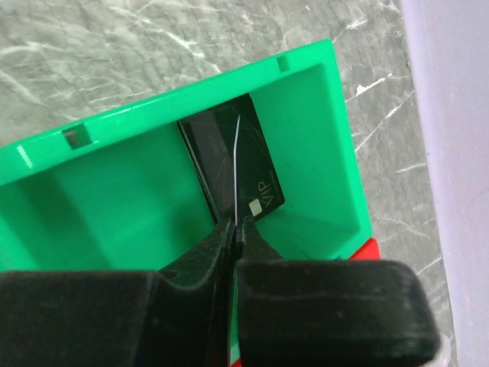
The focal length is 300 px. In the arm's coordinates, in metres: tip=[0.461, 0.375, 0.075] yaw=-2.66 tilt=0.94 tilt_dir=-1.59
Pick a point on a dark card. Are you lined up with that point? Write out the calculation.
Dark card: pixel (208, 131)
Spot straight below the gripper: (194, 198)
Error right in the picture ≈ 0.006 m
Error up in the picture ≈ 0.044 m
Picture right, in the arm's axes = (cos(yaw), sin(yaw)) = (cos(-2.66), sin(-2.66)) = (-0.886, -0.463)
Picture up, in the arm's axes = (-sin(yaw), cos(yaw)) = (0.463, -0.886)
Move = error right × picture right + error up × picture up = 0.006 × (-0.886, -0.463) + 0.044 × (0.463, -0.886) = (0.015, -0.042) m
Target = tip + move = (0.461, 0.375) + (0.015, -0.042) = (0.476, 0.333) m
Length of the move = √(0.015² + (-0.042)²) = 0.045 m
Lined up (within 0.02 m)? 0.045 ≥ 0.02, so no
